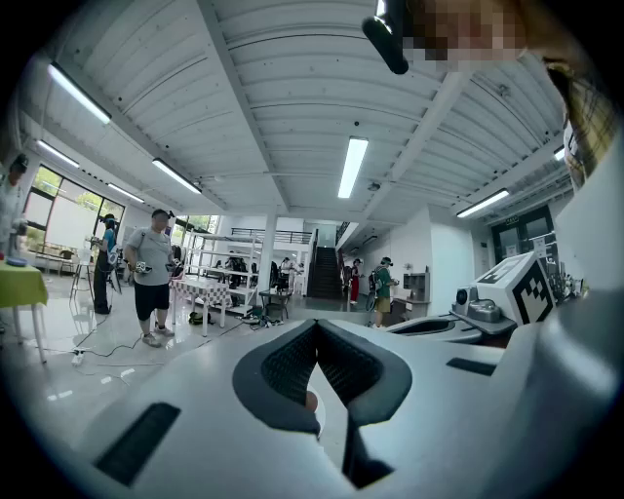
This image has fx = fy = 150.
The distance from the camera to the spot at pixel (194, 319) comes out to 2.1m.
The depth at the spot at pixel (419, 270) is 3.0m.
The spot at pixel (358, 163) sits 1.6m from the camera.
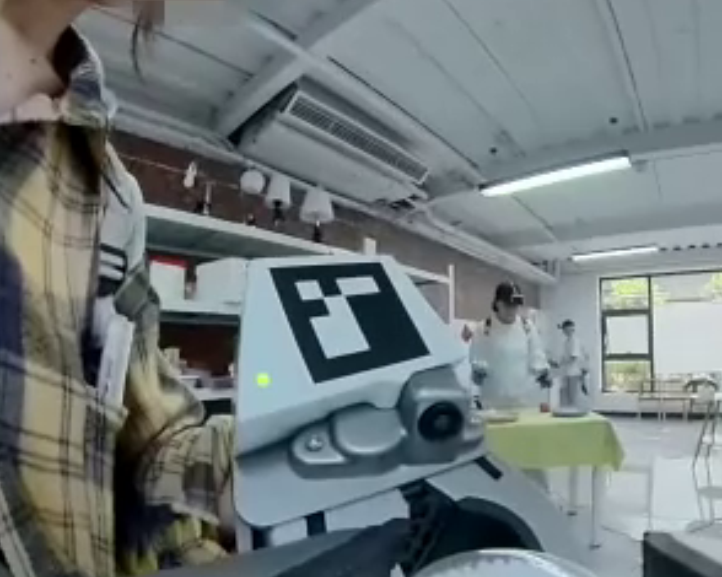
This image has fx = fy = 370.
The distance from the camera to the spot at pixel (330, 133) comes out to 2.5m.
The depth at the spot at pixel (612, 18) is 1.4m.
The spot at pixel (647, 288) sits 3.9m from the camera.
